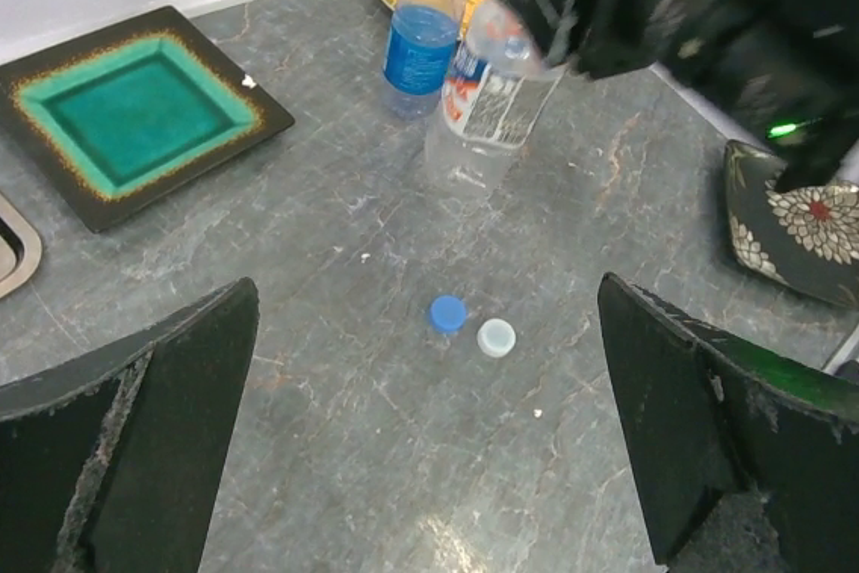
### Suppose the planner flips the frame vertically. Which side, right or left, holds the square teal ceramic dish at (x=129, y=109)?
left

### If the camera swivels sideways, in which direction, left or right, is the square teal ceramic dish at (x=129, y=109) lost before it is ever centred?
right

